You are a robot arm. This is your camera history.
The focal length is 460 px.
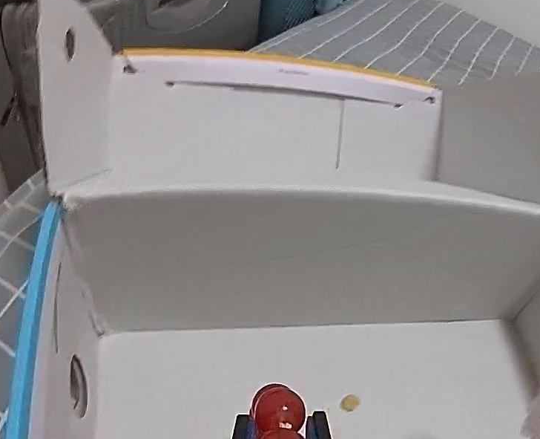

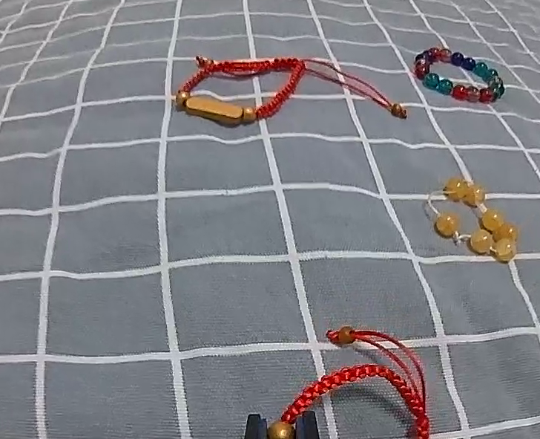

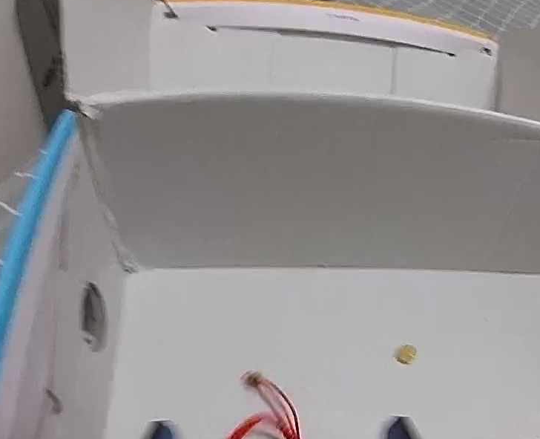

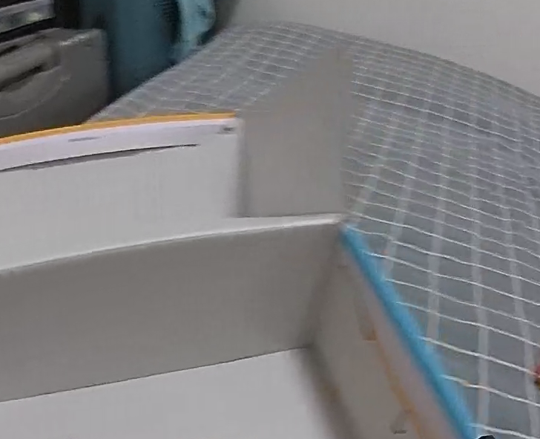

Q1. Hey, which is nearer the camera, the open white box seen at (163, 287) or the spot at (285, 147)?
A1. the open white box seen at (163, 287)

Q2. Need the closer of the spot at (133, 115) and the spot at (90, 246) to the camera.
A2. the spot at (90, 246)

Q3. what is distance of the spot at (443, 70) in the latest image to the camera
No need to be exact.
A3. about 1.03 m

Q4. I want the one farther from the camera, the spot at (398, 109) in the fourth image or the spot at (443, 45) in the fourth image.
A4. the spot at (443, 45) in the fourth image

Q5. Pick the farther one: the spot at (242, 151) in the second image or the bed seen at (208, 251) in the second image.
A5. the spot at (242, 151) in the second image

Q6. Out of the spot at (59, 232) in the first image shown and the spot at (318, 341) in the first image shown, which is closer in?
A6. the spot at (59, 232) in the first image shown

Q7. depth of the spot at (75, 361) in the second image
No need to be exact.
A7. about 0.15 m

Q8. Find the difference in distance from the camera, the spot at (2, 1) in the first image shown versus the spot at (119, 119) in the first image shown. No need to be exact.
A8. about 0.09 m

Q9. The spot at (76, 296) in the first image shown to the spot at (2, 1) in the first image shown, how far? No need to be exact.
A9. about 0.51 m

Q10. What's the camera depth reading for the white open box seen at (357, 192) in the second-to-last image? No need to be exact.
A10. about 0.23 m

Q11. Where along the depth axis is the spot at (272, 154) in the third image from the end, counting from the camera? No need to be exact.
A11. about 0.21 m

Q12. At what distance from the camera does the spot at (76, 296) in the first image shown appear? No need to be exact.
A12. about 0.23 m

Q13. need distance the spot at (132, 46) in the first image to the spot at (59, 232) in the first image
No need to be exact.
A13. about 0.44 m

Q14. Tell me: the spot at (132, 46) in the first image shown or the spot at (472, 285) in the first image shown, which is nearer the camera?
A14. the spot at (472, 285) in the first image shown

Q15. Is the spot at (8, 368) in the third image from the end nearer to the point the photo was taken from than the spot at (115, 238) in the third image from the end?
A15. yes

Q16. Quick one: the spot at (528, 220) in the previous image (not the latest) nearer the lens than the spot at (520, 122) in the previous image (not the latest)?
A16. no

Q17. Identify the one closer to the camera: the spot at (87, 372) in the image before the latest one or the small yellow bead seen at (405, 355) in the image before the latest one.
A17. the spot at (87, 372) in the image before the latest one

